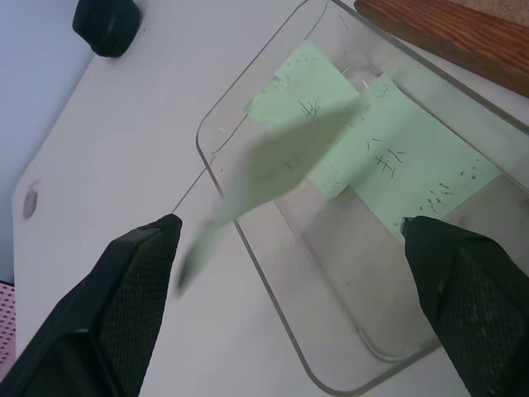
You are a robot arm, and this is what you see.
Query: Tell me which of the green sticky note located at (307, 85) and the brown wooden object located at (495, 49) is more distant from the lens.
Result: The green sticky note.
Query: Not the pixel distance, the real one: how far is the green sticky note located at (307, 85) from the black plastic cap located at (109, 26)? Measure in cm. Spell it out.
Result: Thirty-two centimetres.
